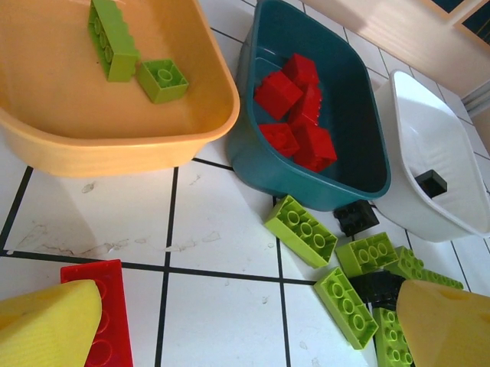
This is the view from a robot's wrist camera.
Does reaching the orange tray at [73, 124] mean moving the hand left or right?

Left.

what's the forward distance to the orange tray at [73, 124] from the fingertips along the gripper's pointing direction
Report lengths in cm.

15.6 centimetres.

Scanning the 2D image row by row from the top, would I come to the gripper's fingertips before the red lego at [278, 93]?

No.

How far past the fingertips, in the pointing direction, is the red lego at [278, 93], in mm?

268 millimetres.

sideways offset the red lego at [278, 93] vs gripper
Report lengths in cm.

3.4 centimetres to the right.

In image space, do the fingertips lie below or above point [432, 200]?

Below.

